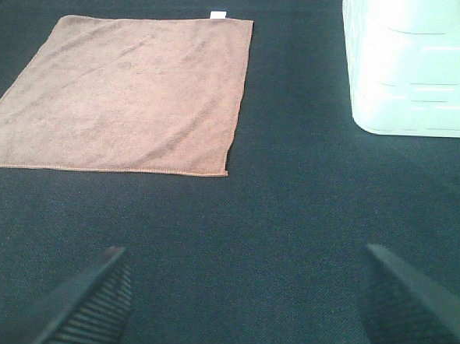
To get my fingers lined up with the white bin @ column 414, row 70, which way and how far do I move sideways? Seen from the wrist camera, the white bin @ column 414, row 70 is offset from the fingertips by 17.6 cm to the right.
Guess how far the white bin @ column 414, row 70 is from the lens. The white bin @ column 414, row 70 is at a depth of 39.0 cm.
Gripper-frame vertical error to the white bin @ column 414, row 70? The vertical component of the white bin @ column 414, row 70's offset from the gripper axis, in the wrist image, is 2.9 cm up.
